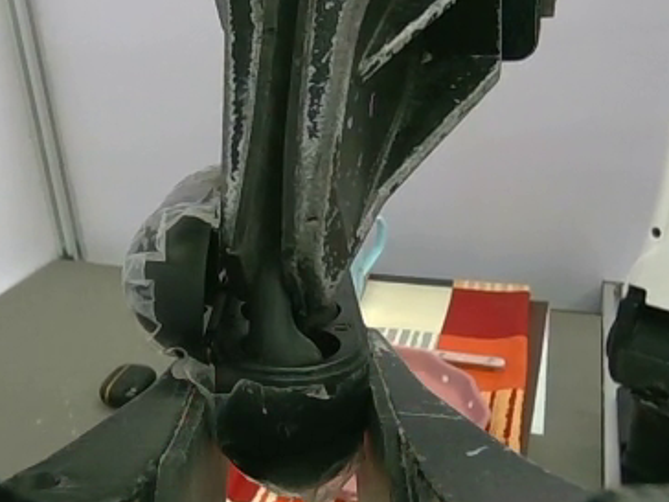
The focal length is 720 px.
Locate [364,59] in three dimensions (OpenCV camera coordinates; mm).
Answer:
(5, -31, 117)

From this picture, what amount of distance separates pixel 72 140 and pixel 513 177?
1.926 ft

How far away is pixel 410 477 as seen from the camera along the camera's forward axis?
8.0 cm

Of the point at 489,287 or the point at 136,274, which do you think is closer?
the point at 136,274

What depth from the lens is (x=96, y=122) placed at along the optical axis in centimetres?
94.9

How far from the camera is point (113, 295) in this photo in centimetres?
87.1

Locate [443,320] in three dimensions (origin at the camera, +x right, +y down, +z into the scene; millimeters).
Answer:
(114, 73, 763)

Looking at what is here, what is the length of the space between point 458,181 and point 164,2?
41.0 cm

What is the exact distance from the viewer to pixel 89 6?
886 millimetres

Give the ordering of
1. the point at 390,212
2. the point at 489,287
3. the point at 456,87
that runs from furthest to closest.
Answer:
the point at 390,212 > the point at 489,287 > the point at 456,87

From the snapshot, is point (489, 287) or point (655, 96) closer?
point (655, 96)

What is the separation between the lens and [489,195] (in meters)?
0.829

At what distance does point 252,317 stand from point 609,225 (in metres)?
0.765

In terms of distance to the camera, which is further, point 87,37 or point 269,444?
point 87,37

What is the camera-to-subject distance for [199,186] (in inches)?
4.49

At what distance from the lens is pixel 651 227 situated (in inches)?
18.56

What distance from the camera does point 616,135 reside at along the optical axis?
0.767 meters

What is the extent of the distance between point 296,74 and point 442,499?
0.210 feet

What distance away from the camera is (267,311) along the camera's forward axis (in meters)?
0.108

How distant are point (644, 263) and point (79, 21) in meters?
0.739

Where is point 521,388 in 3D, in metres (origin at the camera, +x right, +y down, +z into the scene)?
(0.164, 0.122, 0.645)

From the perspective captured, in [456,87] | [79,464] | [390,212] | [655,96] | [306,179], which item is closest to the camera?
[79,464]
